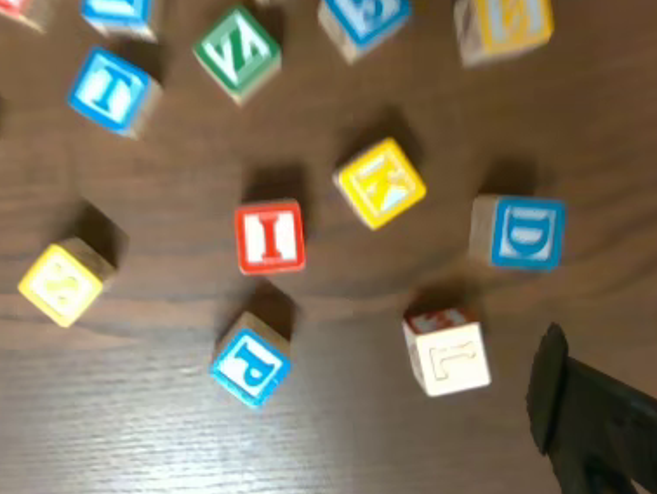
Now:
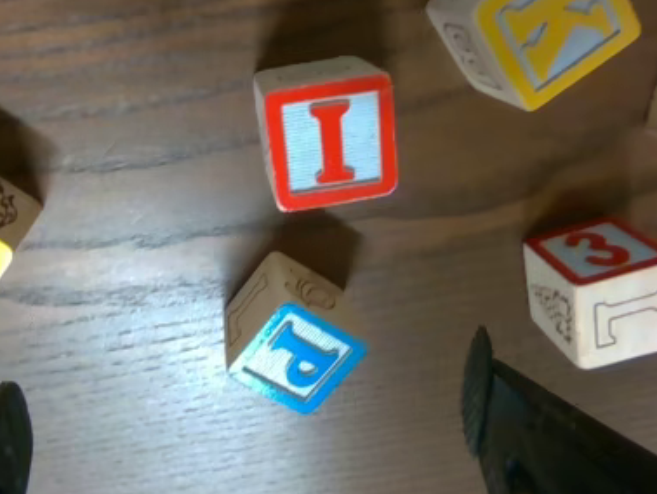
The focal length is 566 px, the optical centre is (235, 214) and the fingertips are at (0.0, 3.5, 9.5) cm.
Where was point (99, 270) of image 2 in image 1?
[145, 315]
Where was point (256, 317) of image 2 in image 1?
[228, 342]
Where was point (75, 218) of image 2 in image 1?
[135, 282]
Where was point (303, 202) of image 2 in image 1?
[254, 269]
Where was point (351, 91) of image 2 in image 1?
[279, 211]
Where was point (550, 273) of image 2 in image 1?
[409, 333]
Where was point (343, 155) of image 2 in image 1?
[275, 245]
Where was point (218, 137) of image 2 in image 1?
[217, 241]
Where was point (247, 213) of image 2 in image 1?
[231, 285]
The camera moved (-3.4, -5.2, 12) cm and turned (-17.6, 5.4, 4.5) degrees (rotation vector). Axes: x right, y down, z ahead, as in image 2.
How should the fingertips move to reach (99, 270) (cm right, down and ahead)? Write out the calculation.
Match in image 1: (145, 315)
Lens distortion: small
Without the rotation = (145, 315) rotated by (17.6, -5.4, -4.5) degrees = (92, 149)
Disparity in y = 149 - 270 = -121 px
Pixels from centre = 149 - 214 = -65 px
Depth = (focal length × move down - pixels from centre × move ahead) / disparity = (566 × (-5.2) - (-65) × 12) / (-121) = (-2943.2 - (-780)) / (-121) = -2163.2 / (-121) = 17.9 cm
Right of the camera = (x - centre x) × depth / focal length = (99 - 235) × 17.9 / 566 = -4.3 cm
Down from the camera = (y - centre y) × depth / focal length = (270 - 214) × 17.9 / 566 = 1.8 cm
Offset = (right, down, depth) - fingertips = (-4.3, 1.8, 17.9) - (0.0, 3.5, 9.5) = (-4.3, -1.7, 8.4) cm
Would closing now pinch that exact spot? no
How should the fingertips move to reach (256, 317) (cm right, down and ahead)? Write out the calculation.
Match in image 1: (228, 342)
Lens distortion: small
Without the rotation = (228, 342) rotated by (17.6, -5.4, -4.5) degrees = (178, 168)
Disparity in y = 168 - 317 = -149 px
Pixels from centre = 168 - 214 = -46 px
Depth = (focal length × move down - pixels from centre × move ahead) / disparity = (566 × (-5.2) - (-46) × 12) / (-149) = (-2943.2 - (-552)) / (-149) = -2391.2 / (-149) = 16.0 cm
Right of the camera = (x - centre x) × depth / focal length = (256 - 235) × 16.0 / 566 = 0.6 cm
Down from the camera = (y - centre y) × depth / focal length = (317 - 214) × 16.0 / 566 = 2.9 cm
Offset = (right, down, depth) - fingertips = (0.6, 2.9, 16.0) - (0.0, 3.5, 9.5) = (0.6, -0.6, 6.5) cm
Would closing now pinch that exact spot? no
